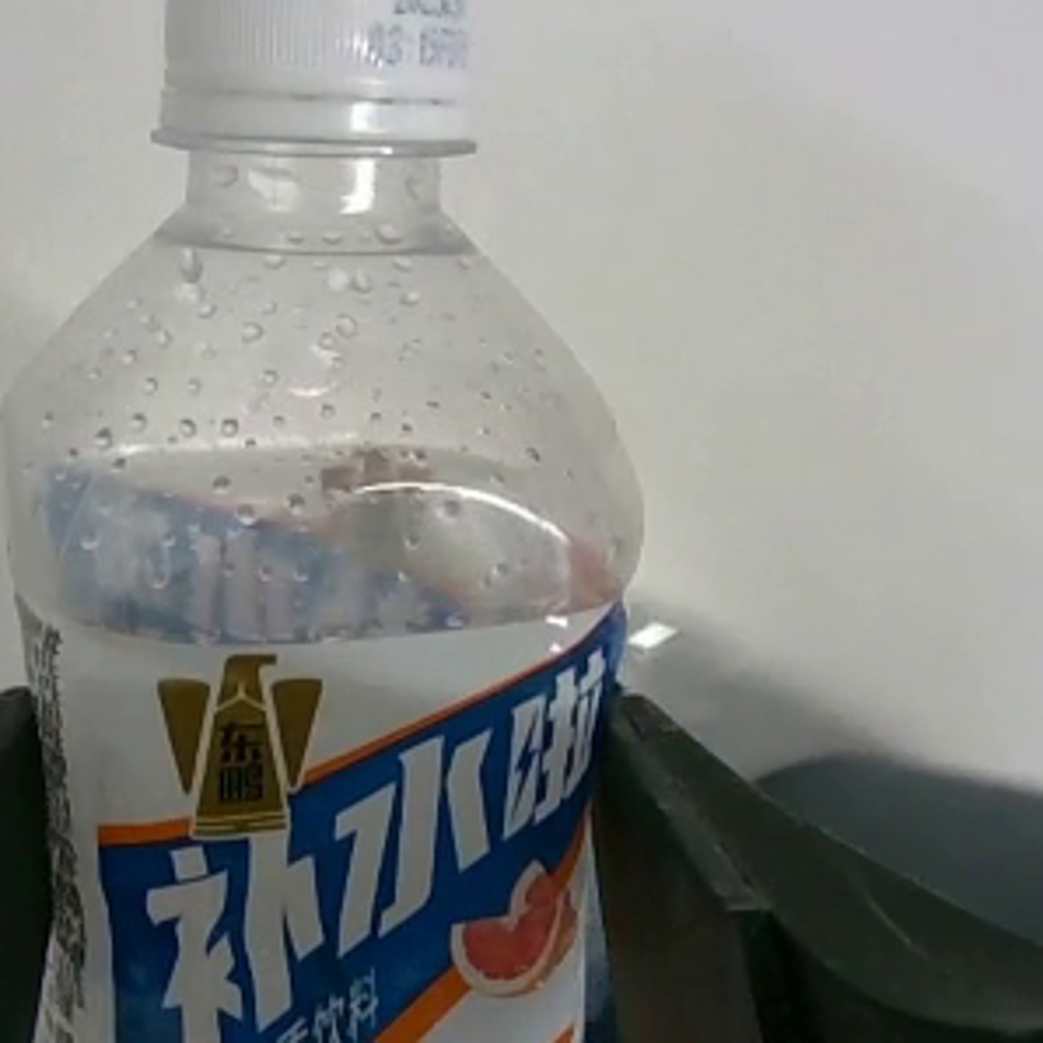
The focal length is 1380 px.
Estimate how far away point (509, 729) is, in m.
0.122
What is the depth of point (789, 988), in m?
0.075
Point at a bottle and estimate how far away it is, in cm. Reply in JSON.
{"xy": [327, 502], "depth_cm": 11.7}
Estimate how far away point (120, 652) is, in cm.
11.8
